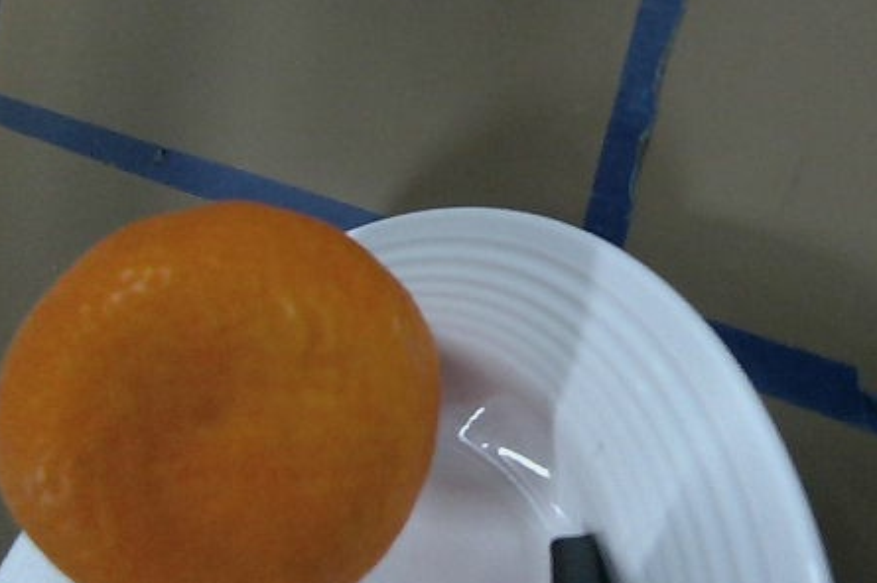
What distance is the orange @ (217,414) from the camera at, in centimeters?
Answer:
That's 13.0cm.
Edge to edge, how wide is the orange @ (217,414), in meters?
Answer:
Maybe 0.065m.
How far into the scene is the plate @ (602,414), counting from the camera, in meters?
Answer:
The depth is 0.143m.
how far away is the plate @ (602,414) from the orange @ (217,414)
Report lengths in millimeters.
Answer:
roughly 57mm
